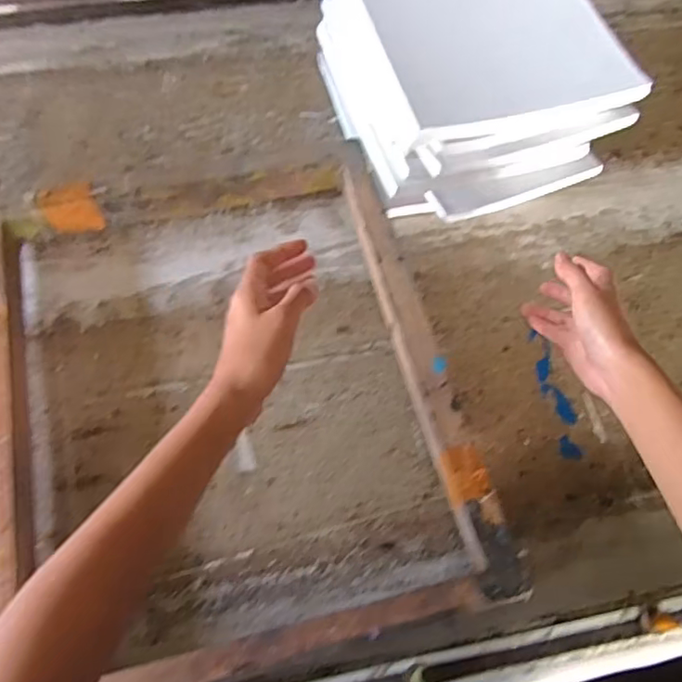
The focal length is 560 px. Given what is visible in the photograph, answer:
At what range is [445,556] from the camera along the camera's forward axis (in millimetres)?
463

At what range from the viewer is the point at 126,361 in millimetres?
566

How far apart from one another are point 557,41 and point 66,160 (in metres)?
0.54

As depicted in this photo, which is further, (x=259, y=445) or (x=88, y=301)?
(x=88, y=301)

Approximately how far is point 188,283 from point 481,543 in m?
0.40

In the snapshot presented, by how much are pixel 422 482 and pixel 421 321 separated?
5.95 inches

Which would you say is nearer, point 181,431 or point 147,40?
point 181,431

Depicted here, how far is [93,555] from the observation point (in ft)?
0.94

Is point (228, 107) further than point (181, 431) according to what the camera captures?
Yes

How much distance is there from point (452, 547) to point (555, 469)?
12.6 cm

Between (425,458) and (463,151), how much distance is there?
0.896 feet

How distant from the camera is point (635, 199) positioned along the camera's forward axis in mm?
683

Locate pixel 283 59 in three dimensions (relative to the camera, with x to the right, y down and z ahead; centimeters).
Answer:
(-7.2, -35.8, 80.6)

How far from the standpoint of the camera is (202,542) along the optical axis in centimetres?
47.0

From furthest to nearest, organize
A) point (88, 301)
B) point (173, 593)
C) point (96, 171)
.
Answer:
point (96, 171) > point (88, 301) > point (173, 593)

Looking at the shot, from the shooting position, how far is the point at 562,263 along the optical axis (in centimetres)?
45.8

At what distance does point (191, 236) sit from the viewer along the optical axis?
0.66 meters

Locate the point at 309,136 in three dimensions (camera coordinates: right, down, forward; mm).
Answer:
(-36, -240, 730)

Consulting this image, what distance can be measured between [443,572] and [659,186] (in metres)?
0.54

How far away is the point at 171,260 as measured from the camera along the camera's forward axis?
2.086ft

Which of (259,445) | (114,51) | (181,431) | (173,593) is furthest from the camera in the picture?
(114,51)

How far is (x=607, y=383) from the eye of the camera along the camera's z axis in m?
0.40

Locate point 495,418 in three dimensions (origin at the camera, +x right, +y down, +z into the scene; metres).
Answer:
(0.150, 0.076, 0.534)
